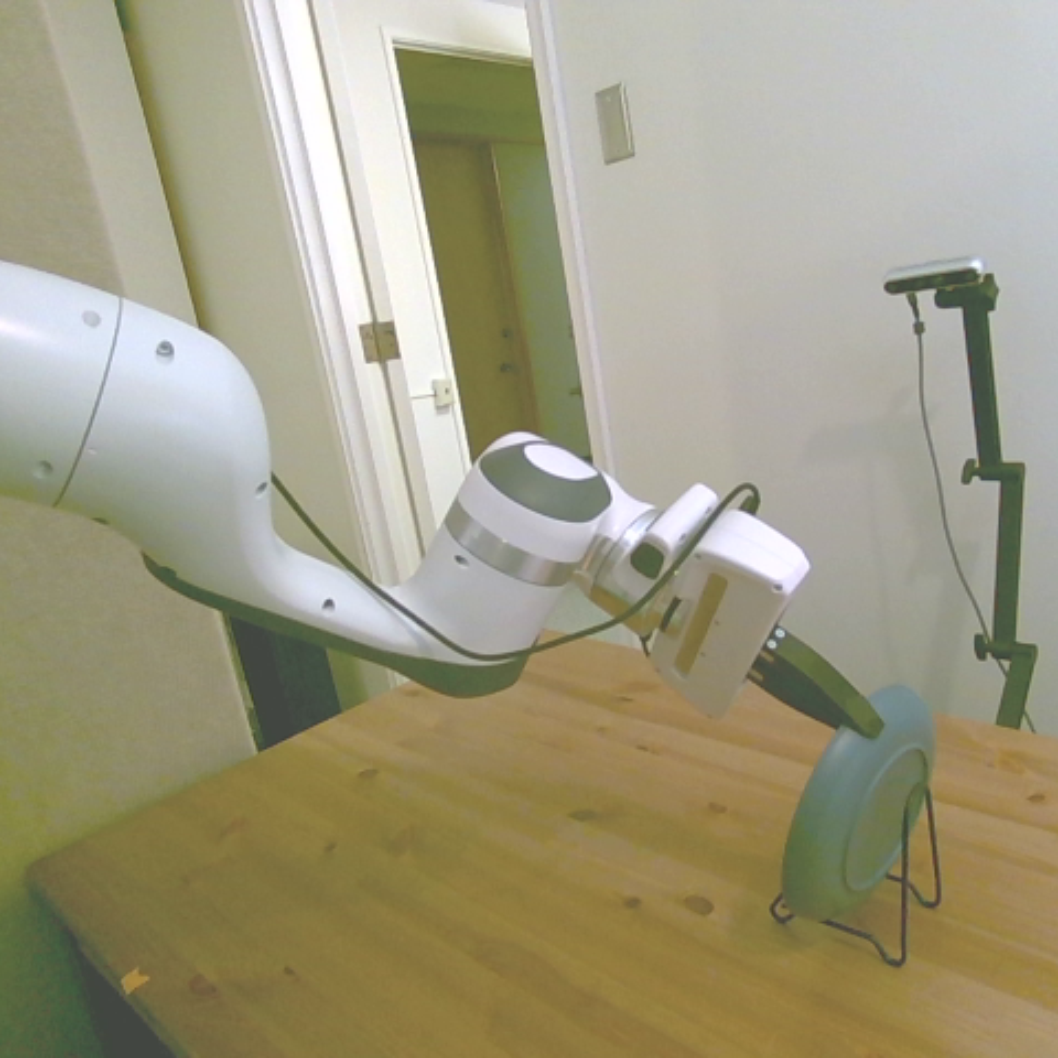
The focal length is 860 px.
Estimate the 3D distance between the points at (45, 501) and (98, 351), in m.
0.080
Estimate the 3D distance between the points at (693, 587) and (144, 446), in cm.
34.1
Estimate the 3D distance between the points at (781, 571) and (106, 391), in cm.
37.6
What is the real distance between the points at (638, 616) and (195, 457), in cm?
30.8
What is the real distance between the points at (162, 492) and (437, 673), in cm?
21.1
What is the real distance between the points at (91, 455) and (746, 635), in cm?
39.6
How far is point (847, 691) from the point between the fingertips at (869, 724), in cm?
2.8
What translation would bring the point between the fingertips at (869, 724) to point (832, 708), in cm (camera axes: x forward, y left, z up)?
-0.4, 2.7, 1.2
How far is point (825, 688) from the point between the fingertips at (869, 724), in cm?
4.2
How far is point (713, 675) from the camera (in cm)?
65.4
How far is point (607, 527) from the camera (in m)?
0.617
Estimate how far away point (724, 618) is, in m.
0.602
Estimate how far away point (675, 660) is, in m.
0.679
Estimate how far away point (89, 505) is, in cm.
41.2
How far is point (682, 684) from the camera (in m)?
0.690
